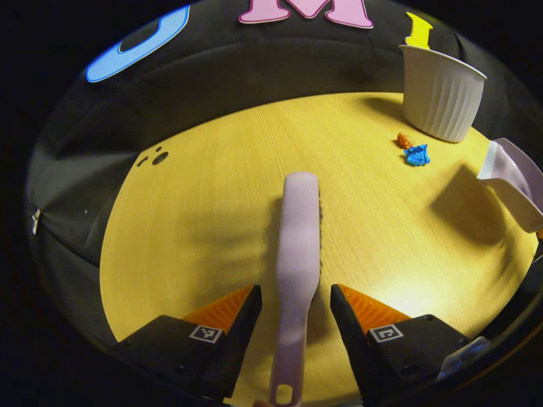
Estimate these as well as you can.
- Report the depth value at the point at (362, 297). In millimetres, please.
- 103 millimetres.
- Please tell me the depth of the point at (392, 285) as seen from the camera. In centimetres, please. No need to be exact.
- 13 centimetres.
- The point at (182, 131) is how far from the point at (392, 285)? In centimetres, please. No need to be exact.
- 61 centimetres.
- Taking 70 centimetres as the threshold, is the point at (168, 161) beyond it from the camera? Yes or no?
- No.
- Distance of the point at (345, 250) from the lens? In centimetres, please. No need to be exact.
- 17 centimetres.
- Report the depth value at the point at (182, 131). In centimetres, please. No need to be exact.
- 46 centimetres.
